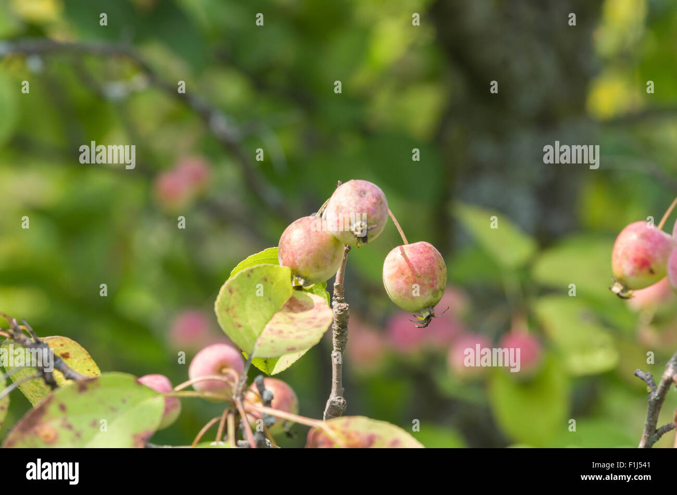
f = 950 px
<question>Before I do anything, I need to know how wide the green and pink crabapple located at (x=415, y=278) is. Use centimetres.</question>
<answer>Close to 2.6 centimetres.</answer>
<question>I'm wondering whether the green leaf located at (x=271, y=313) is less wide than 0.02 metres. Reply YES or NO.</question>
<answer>NO</answer>
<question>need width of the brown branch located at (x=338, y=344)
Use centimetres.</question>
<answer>Close to 0.5 centimetres.</answer>
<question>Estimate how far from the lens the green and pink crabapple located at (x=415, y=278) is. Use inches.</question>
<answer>Roughly 15.2 inches.</answer>
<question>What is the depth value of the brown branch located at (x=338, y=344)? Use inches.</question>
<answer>About 14.8 inches.</answer>
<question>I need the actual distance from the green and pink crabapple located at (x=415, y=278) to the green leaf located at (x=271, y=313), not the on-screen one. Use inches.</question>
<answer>It's about 2.4 inches.</answer>
